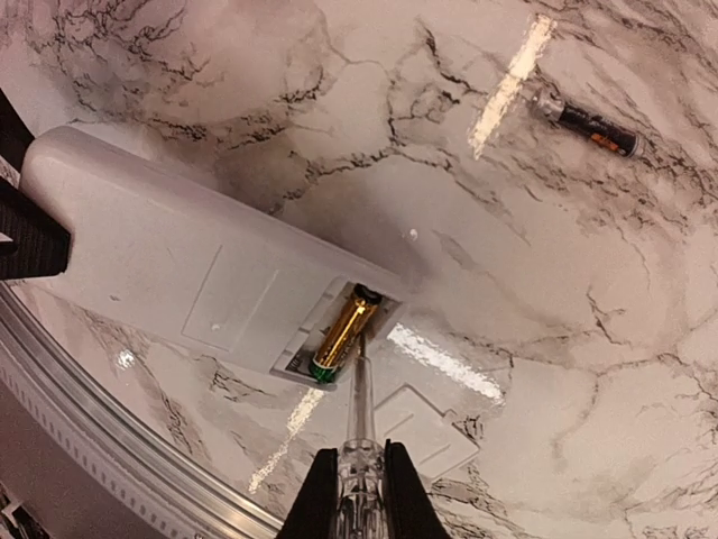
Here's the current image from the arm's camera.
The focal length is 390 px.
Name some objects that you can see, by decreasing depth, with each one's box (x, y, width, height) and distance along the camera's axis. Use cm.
1. gold battery: [313, 285, 70, 84]; 12.8 cm
2. black battery: [533, 89, 110, 68]; 10.3 cm

